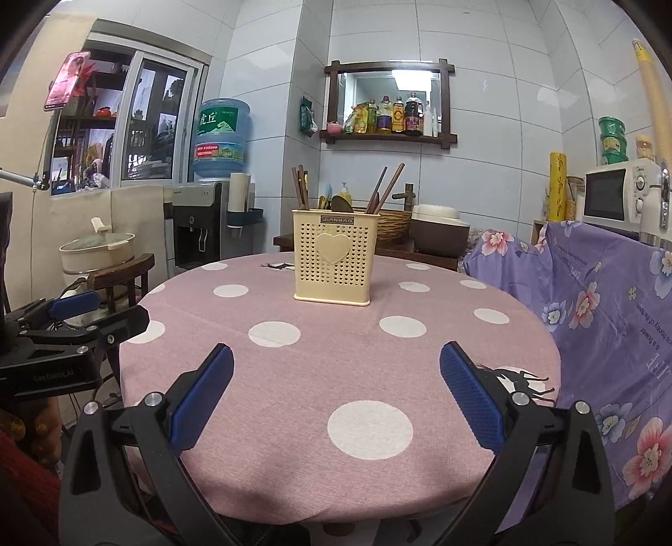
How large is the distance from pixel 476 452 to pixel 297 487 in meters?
0.139

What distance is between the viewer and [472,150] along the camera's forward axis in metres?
1.148

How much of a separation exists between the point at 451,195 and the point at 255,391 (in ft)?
4.442

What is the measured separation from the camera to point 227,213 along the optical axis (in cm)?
102.0

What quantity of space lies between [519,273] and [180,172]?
160.6cm

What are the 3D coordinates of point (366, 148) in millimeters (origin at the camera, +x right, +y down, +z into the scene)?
(170, -699, 1351)

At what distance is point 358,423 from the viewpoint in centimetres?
18.8

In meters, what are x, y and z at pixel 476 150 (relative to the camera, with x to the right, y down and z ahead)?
(0.759, -0.650, 1.140)

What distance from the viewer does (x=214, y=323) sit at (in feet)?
1.110

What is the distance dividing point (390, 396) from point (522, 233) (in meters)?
1.387

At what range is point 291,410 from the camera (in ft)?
0.656

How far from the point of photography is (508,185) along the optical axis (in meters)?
1.121

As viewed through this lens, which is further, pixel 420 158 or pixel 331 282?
pixel 420 158

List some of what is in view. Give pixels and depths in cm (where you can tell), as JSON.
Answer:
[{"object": "cream perforated utensil holder", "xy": [334, 257], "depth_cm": 42.1}, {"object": "dark spoon", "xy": [340, 205], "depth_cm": 43.6}, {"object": "purple floral cloth", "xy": [608, 294]}, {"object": "round pink polka-dot table", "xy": [318, 365], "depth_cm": 27.0}]

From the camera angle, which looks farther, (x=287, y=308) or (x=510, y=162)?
(x=510, y=162)

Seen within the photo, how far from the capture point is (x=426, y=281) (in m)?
0.599

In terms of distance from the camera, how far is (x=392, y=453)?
0.514 ft

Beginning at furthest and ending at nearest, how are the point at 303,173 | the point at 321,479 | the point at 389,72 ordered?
the point at 389,72 > the point at 303,173 > the point at 321,479
